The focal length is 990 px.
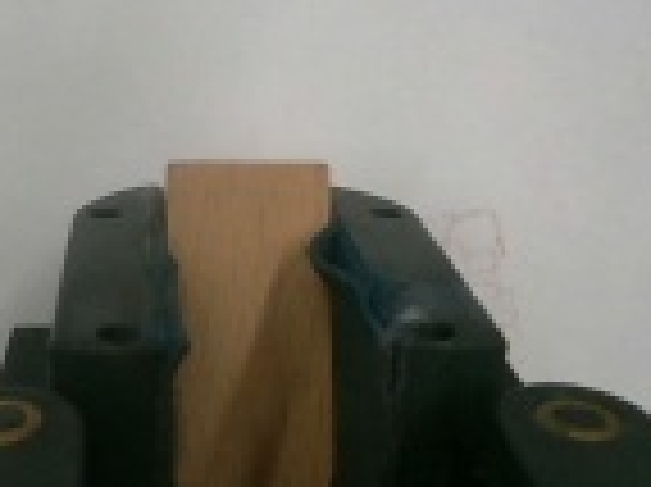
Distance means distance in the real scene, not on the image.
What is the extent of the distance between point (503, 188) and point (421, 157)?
0.033 ft

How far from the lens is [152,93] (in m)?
0.116

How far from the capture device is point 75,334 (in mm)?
78

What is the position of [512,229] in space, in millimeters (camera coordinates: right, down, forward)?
(21, -1, 119)

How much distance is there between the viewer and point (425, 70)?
0.121m

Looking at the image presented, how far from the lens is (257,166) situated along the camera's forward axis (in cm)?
10.0

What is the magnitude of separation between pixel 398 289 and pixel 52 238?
4.4 cm

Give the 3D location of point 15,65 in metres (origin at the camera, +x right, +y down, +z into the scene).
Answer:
(-0.036, -0.021, 0.114)

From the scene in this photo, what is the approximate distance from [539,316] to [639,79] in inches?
1.24

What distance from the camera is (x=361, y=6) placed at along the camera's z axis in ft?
0.400

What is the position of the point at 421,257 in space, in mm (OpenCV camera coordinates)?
(8, 1, 93)

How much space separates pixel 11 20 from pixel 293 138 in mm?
36

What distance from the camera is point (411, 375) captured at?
80 millimetres

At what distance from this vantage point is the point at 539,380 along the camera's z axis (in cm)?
11.6

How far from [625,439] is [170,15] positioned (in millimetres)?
71

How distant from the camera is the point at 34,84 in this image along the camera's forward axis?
0.372 feet

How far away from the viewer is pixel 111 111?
0.114 m
